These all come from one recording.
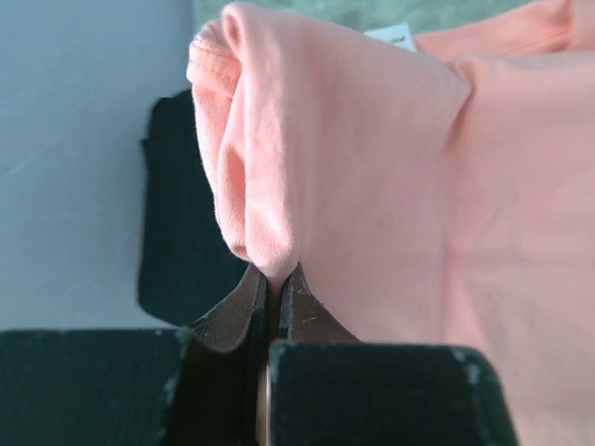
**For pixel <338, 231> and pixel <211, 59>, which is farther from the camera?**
pixel <338, 231>

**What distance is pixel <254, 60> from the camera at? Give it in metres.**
~0.118 m

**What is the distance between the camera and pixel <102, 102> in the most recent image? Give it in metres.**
~0.376 m

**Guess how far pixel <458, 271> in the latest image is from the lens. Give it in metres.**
~0.186 m

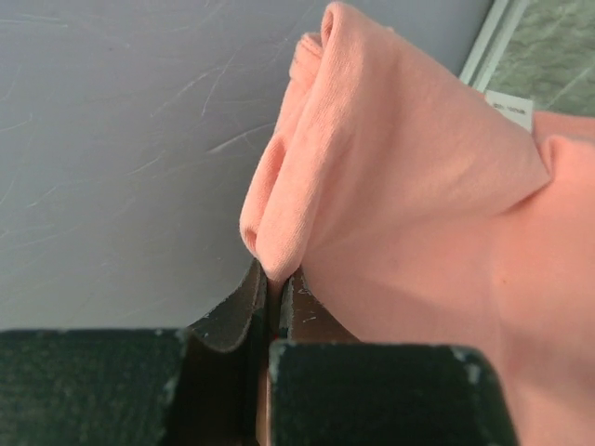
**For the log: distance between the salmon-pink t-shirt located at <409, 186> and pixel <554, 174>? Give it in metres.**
~0.083 m

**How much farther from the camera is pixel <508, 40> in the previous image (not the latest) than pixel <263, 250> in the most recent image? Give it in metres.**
0.078 m

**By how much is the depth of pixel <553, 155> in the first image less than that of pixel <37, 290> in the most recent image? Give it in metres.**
0.033 m

